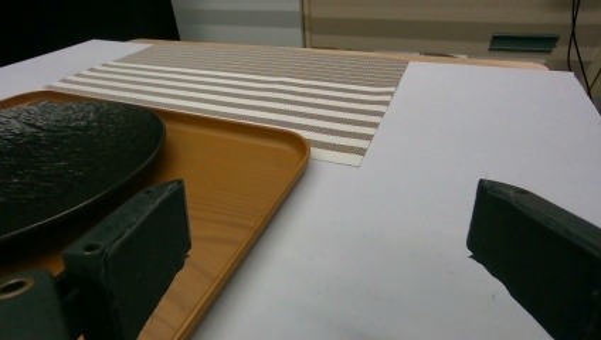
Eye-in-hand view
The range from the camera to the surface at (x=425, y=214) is 18.9cm.
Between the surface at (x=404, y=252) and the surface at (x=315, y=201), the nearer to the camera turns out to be the surface at (x=404, y=252).
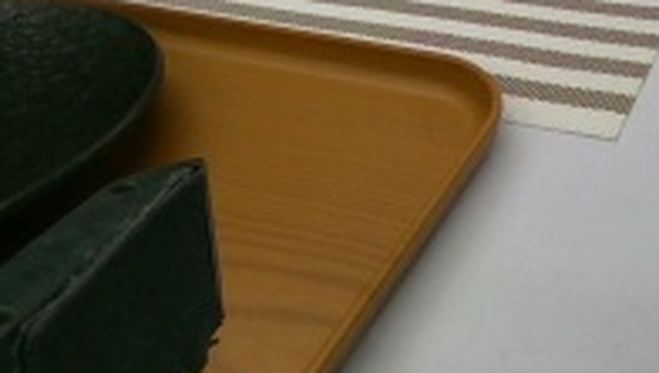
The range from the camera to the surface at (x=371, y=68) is 26.7cm.
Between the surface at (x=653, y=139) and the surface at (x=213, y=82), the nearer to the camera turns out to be the surface at (x=653, y=139).
